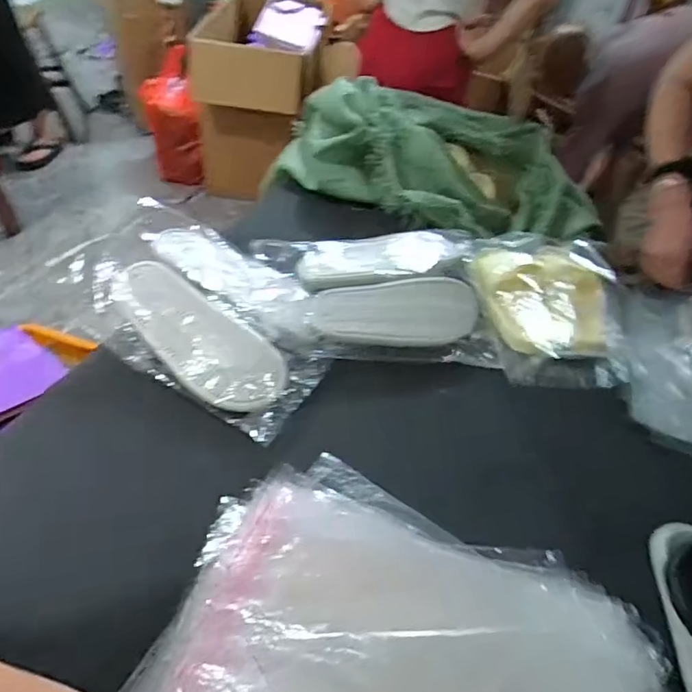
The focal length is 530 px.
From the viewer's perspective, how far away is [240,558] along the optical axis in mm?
537

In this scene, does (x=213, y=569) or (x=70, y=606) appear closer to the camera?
(x=213, y=569)

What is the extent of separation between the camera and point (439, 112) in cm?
132.5

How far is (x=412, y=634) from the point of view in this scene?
0.488 metres

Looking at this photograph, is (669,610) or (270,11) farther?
(270,11)

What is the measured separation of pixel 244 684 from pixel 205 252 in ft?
1.892

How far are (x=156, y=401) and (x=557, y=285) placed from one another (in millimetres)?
654

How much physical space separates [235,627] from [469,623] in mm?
224

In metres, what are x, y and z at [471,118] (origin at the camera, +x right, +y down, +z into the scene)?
(0.306, -0.555, 1.299)

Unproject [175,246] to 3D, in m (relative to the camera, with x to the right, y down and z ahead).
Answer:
(-0.265, -0.154, 0.826)

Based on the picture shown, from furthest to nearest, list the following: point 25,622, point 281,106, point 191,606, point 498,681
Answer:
1. point 281,106
2. point 25,622
3. point 191,606
4. point 498,681

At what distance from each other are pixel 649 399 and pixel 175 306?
29.41 inches

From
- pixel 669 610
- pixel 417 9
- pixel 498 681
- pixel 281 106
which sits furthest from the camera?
pixel 281 106

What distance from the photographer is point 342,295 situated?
0.829 metres

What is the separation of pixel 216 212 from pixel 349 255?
1544 millimetres

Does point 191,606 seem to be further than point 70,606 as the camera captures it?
No

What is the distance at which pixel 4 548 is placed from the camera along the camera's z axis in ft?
2.092

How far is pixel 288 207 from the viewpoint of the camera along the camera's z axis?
1.170m

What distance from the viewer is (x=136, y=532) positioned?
712 millimetres

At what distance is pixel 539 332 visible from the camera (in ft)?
2.749

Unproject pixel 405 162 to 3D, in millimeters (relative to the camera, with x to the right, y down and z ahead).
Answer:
(129, -394, 1143)

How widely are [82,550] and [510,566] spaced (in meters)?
0.527

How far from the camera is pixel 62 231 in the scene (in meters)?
2.288
